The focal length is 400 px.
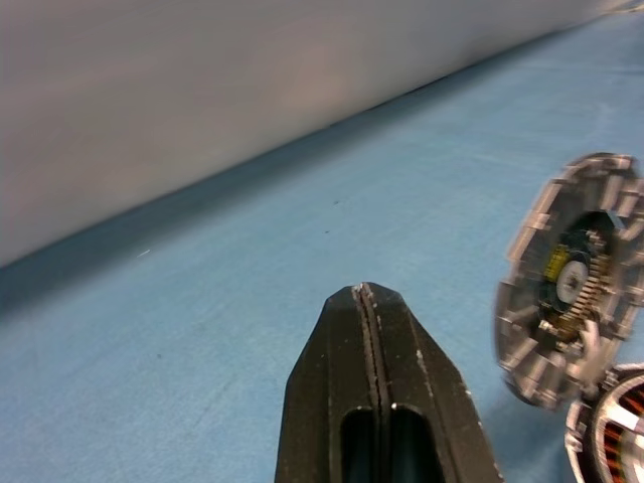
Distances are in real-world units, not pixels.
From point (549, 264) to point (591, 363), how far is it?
6.1 cm

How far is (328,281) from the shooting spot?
303 mm

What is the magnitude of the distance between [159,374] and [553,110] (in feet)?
1.649

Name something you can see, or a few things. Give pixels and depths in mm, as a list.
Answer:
- lid (573, 292): 151 mm

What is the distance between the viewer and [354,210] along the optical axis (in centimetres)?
37.8

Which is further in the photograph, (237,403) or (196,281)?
(196,281)

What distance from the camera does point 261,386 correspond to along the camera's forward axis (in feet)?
0.782

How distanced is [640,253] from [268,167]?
1.301 feet

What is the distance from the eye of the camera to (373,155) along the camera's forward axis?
1.526ft

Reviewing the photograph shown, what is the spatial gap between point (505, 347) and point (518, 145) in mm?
352

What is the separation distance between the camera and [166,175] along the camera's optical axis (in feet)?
1.517

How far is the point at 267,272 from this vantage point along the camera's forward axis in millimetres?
328

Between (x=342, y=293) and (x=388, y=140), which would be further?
(x=388, y=140)

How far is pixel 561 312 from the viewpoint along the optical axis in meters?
0.150

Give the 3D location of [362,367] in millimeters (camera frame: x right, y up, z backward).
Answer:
(7, -21, -69)

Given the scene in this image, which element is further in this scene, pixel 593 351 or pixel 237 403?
pixel 237 403

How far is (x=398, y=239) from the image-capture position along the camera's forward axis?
32.7 cm

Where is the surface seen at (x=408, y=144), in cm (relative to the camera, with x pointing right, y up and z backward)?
(10.3, 12.0, -47.0)
